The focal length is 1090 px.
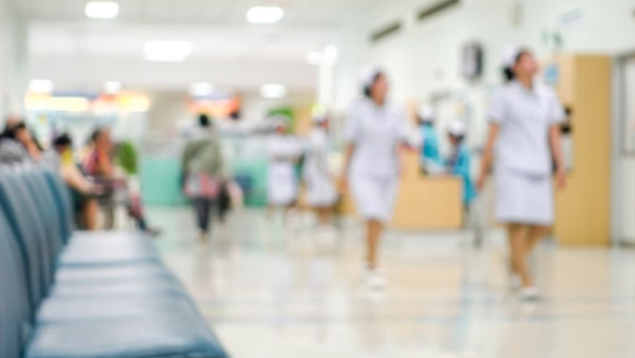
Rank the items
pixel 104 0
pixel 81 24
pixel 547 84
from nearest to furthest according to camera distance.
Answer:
pixel 104 0 → pixel 547 84 → pixel 81 24

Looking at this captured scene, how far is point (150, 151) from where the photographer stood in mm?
22666

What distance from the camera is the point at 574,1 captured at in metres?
12.1

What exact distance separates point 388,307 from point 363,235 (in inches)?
276

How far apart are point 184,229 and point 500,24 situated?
16.0ft

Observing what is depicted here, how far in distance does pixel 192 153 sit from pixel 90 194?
273cm

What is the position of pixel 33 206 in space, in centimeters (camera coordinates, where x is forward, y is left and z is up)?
(313, 81, -8)

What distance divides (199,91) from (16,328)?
3422 cm

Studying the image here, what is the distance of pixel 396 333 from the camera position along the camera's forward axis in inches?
197

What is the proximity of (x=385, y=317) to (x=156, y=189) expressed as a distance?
17.2 meters

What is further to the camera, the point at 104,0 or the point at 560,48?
the point at 560,48

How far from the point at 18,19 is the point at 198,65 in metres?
13.3

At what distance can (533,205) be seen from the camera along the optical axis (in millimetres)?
6526

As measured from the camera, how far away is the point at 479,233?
11310 mm

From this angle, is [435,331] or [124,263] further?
[435,331]

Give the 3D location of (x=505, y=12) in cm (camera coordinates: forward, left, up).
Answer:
(1404, -240, 213)

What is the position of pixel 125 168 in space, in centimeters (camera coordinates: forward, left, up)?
(1995, 351, 20)

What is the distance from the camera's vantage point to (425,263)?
906 cm

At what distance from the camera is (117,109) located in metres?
35.2

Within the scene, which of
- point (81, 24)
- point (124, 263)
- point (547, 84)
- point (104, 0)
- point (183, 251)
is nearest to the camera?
point (124, 263)

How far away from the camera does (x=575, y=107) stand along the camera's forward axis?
11.7 m

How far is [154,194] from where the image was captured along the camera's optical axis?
22.4 metres

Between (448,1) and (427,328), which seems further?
(448,1)
